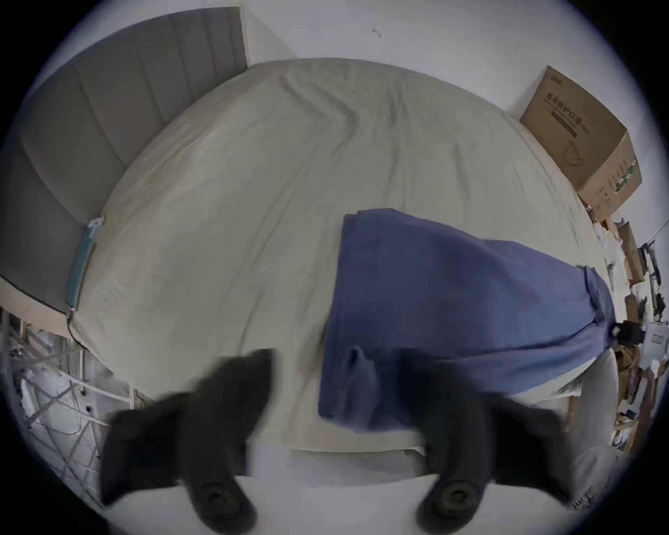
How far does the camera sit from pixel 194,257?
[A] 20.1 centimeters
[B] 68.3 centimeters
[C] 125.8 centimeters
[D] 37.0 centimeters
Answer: [A]
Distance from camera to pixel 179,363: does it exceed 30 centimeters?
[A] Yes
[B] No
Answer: [B]
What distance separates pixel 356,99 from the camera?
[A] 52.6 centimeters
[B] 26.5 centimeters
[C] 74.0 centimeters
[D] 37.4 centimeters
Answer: [D]
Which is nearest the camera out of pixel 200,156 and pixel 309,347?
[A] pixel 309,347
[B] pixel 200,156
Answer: [A]
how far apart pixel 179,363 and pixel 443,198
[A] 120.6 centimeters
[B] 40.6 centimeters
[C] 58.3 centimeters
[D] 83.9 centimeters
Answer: [B]
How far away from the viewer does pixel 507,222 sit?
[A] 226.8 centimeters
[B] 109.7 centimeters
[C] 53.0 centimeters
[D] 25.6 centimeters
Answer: [D]
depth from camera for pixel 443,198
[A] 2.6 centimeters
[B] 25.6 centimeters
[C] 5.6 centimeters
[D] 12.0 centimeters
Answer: [B]
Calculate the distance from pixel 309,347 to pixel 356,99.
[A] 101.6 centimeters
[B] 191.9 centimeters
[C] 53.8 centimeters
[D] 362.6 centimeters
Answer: [C]
